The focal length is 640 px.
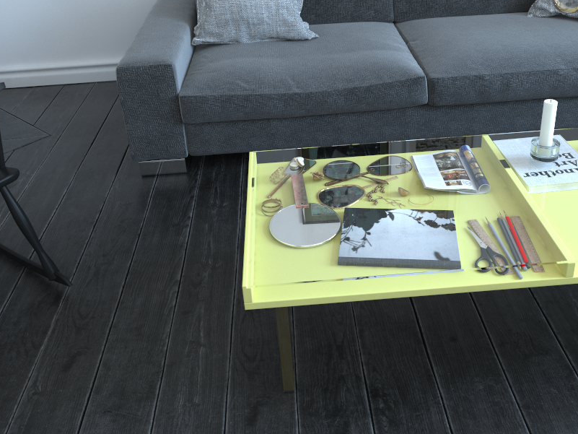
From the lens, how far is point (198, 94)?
7.78ft

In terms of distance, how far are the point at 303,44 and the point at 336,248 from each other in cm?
906

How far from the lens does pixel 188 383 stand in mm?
1694

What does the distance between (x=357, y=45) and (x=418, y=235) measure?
9.16 metres

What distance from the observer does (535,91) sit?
238cm

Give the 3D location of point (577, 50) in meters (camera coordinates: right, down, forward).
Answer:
(1.14, -0.65, 2.42)

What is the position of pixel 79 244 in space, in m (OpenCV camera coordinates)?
(-0.72, 0.09, 2.24)

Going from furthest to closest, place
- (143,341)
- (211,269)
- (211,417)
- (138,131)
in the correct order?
1. (138,131)
2. (211,269)
3. (143,341)
4. (211,417)

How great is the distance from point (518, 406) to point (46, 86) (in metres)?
2.97

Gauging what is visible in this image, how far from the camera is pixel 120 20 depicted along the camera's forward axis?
11.0 feet

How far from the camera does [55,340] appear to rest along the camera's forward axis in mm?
1857

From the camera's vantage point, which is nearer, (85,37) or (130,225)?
(130,225)

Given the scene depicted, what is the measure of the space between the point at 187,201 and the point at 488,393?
1.29 metres

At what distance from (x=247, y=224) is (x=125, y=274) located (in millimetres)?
693

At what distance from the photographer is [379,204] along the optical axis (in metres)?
11.9

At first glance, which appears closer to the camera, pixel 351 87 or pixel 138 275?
pixel 138 275

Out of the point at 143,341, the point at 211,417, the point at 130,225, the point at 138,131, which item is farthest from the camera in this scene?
the point at 138,131

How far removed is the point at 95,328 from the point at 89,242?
440mm

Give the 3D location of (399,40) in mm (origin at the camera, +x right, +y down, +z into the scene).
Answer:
(487, -772, 2718)

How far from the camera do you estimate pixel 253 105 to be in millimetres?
2384

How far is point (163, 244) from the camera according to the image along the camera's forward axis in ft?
7.22

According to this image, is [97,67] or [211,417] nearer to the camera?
[211,417]

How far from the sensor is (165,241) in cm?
221
